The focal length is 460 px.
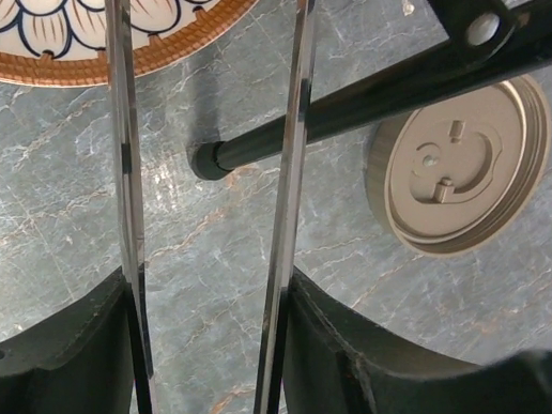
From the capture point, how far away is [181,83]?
0.22 m

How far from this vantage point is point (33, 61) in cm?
16.4

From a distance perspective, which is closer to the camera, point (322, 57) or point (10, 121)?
point (10, 121)

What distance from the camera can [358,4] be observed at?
0.24 metres

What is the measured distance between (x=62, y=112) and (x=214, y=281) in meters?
0.13

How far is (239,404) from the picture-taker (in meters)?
0.31

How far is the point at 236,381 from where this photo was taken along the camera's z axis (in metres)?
0.30

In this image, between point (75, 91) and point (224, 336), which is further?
point (224, 336)

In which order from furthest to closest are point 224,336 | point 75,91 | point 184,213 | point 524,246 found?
point 524,246 → point 224,336 → point 184,213 → point 75,91

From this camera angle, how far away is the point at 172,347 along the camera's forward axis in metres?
0.27

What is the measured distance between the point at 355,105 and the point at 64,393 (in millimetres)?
106

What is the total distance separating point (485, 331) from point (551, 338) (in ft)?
0.27

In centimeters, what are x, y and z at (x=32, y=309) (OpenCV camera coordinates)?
(-12.9, 5.5, 22.9)

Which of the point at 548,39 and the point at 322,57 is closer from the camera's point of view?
the point at 548,39

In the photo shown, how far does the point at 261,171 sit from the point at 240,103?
0.04m

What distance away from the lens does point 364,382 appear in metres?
0.06

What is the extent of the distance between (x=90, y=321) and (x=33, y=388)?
0.04 m

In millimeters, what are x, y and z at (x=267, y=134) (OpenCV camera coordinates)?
(-4, -28, 178)

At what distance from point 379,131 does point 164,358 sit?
0.608 feet

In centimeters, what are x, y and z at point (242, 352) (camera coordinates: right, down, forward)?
(-2.2, 9.4, 29.6)

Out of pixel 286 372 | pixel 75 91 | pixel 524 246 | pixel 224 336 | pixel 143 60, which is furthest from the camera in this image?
pixel 524 246

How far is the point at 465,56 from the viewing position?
10.6 cm

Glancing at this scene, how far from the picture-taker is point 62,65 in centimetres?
16.7
